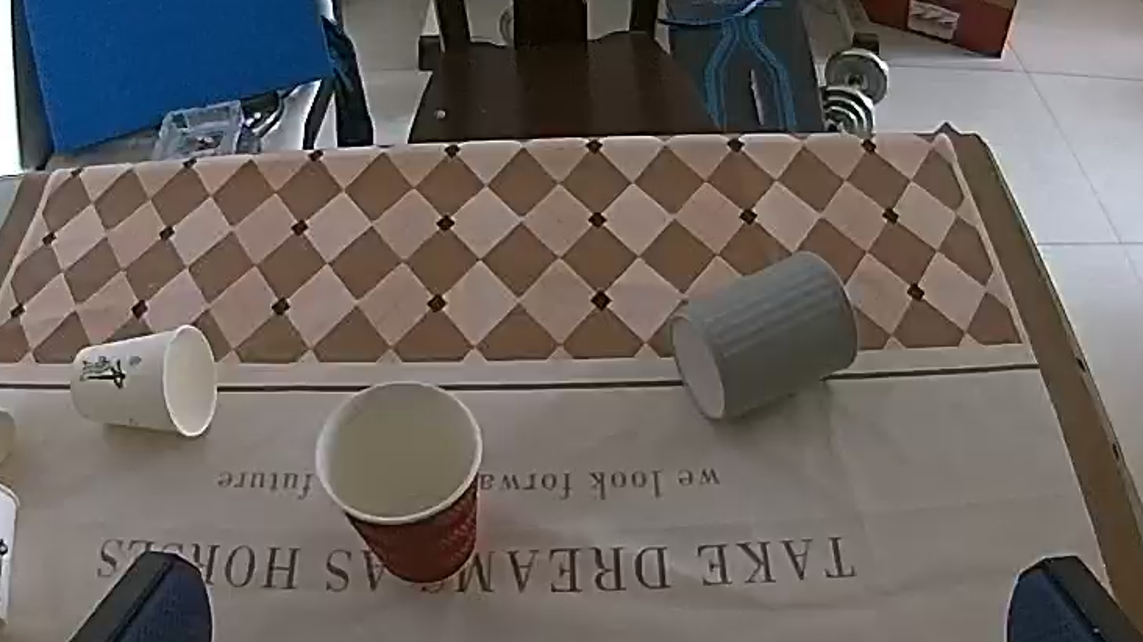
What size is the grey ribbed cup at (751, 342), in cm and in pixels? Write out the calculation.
Real size: about 11.9 cm
Edge pixels: (682, 373), (849, 299)
Apparent size = sqrt((849 - 682)^2 + (373 - 299)^2) = 183 px
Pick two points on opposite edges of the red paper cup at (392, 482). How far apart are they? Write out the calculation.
Real size: about 8.6 cm
Edge pixels: (319, 478), (475, 487)
Apparent size = sqrt((475 - 319)^2 + (487 - 478)^2) = 156 px
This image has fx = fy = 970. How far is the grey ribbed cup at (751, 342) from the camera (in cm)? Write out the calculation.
Distance from the camera = focal length * real size / apparent size = 970 * 11.9 / 183 = 63.1 cm
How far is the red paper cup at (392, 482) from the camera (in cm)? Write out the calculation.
Distance from the camera = focal length * real size / apparent size = 970 * 8.6 / 156 = 53.5 cm
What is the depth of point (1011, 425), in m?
0.641
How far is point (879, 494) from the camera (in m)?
0.608
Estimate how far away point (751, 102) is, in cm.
187.1
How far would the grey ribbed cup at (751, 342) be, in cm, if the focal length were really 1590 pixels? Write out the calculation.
Distance from the camera = focal length * real size / apparent size = 1590 * 11.9 / 183 = 103.4 cm
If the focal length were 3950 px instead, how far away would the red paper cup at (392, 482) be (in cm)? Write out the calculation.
Distance from the camera = focal length * real size / apparent size = 3950 * 8.6 / 156 = 217.8 cm
